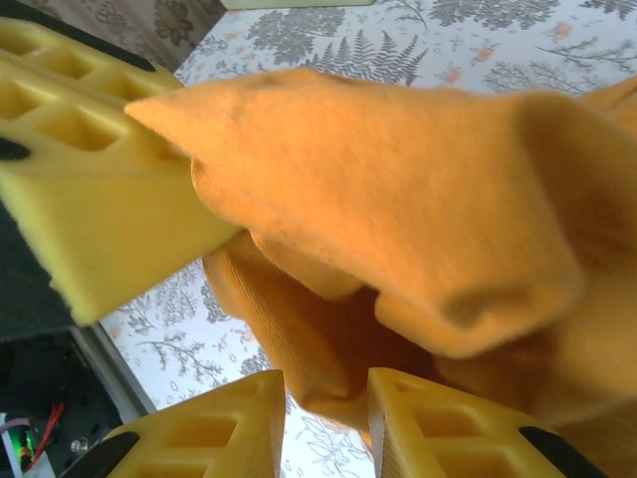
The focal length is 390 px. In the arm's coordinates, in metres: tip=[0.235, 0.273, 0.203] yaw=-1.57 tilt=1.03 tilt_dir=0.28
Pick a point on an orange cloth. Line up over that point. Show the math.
Orange cloth: at (394, 178)
Spot straight below the gripper: (448, 433)
Offset right in the image ~ 0.032 m (measured parallel to the ground, though from here the point appears left of the landing spot)
Offset up in the image ~ 0.019 m
Image right, in the arm's axes = (cos(yaw), sin(yaw)) = (cos(-1.57), sin(-1.57)) = (0.001, -1.000)
Image up, in the arm's axes = (-sin(yaw), cos(yaw)) = (1.000, 0.001)
Move = offset right * image right + offset up * image up = 0.032 * (0.001, -1.000) + 0.019 * (1.000, 0.001) = (0.019, -0.032) m
New position = tip + move = (0.235, 0.273) + (0.019, -0.032) = (0.254, 0.241) m
Distance to move = sqrt(0.019**2 + (-0.032)**2) = 0.037 m
Lined up before the move (within 0.02 m)? 0.037 >= 0.02, so no
